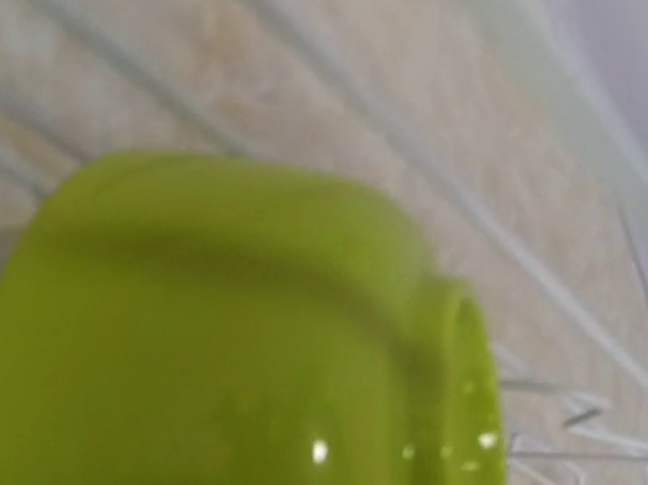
(1) What is the depth value of the point at (28, 109)? I need it in cm. Just the number.
Solution: 17.6
(2) Report the depth value at the point at (532, 408). I need it in cm. Just the number.
Solution: 33.6
(3) camera to the point at (365, 20) distance pls
I need it in cm. Just the number.
Solution: 27.1
(4) From this vantage point, how far off is the point at (39, 112)? I need it in cm. Just the number.
Solution: 17.9
(5) Compared with the point at (581, 327), is the point at (482, 266) farther from the camera?
Solution: no
(6) Is the point at (380, 28) in excess of 60cm from the lens?
Solution: no
(7) need distance the point at (482, 266) to the point at (532, 408)
I need it in cm. Just the number.
Solution: 7.0
